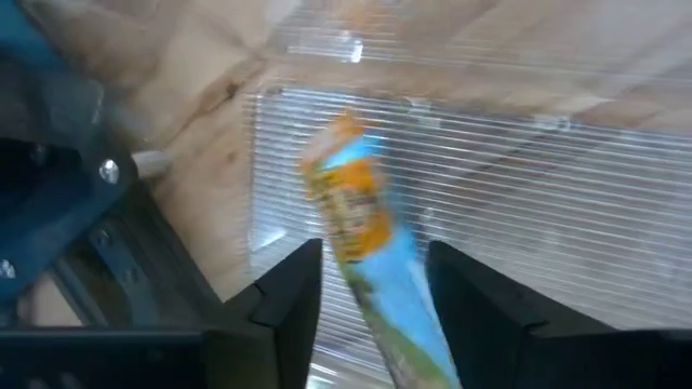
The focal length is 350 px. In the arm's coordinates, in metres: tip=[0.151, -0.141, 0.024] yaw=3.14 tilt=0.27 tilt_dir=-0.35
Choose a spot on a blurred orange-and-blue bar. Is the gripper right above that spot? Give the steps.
Blurred orange-and-blue bar: pixel (357, 216)
Spot straight below the gripper: (395, 221)
Offset right in the picture ≈ -0.009 m
Offset up in the picture ≈ 0.011 m
Picture right, in the arm's axes = (cos(yaw), sin(yaw)) = (cos(3.14), sin(3.14)) = (-1.000, 0.002)
Picture up, in the arm's axes = (-sin(yaw), cos(yaw)) = (-0.002, -1.000)
Move = offset right · picture right + offset up · picture up = -0.009 · (-1.000, 0.002) + 0.011 · (-0.002, -1.000) = (0.009, -0.011) m
Target = tip + move = (0.151, -0.141) + (0.009, -0.011) = (0.160, -0.152) m
Distance to move = √(0.009² + (-0.011)²) = 0.014 m
Lined up (within 0.02 m)? 0.014 < 0.02, so yes
